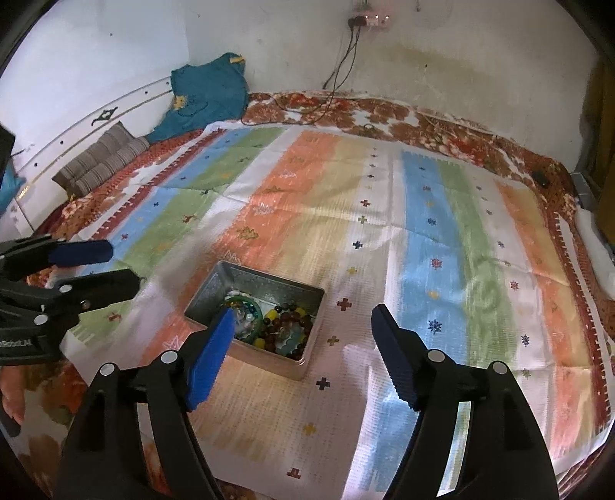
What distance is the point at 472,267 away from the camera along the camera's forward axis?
1.148 ft

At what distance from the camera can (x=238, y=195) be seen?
0.480 m

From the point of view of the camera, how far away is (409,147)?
0.672m

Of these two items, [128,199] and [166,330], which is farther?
[128,199]

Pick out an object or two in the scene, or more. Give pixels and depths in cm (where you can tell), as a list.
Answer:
- teal garment [207,92]: 82.5 cm
- floral bedspread [441,127]: 71.7 cm
- striped cushion [100,157]

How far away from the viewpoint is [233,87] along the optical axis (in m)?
0.873

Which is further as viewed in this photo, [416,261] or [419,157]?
[419,157]

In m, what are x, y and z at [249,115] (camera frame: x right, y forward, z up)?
(-0.235, 0.831, 0.554)

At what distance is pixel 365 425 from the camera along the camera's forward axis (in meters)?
0.196

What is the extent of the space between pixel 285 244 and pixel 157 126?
89.7 centimetres

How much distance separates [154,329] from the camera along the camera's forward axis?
0.271 metres

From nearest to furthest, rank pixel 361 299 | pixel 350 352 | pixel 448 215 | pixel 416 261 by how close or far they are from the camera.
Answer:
pixel 350 352 < pixel 361 299 < pixel 416 261 < pixel 448 215

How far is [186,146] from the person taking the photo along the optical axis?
2.279ft

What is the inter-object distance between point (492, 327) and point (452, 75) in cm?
95.6

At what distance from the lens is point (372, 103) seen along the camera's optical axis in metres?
0.818

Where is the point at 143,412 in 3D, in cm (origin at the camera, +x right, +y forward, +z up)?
(-19.5, 18.1, -19.1)

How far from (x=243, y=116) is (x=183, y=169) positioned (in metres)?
0.416

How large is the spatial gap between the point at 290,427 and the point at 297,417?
1.4 centimetres
